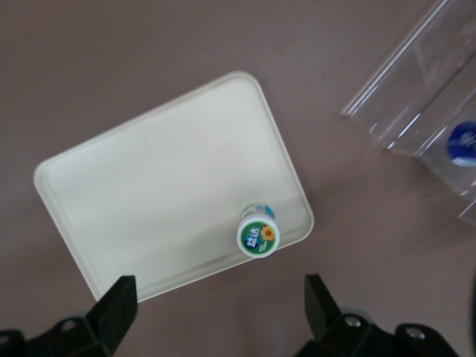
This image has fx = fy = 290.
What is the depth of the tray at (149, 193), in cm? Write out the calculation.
Physical size ≈ 38.9 cm
Opposite edges: (68, 248), (285, 147)
Size in the image = √((285 − 68)² + (248 − 147)²) = 239 px
Depth = focal length × physical size / size in the image = 290 × 38.9 / 239 = 47.2 cm
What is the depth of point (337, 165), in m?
0.428
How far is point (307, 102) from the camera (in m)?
0.416
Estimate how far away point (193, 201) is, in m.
0.447
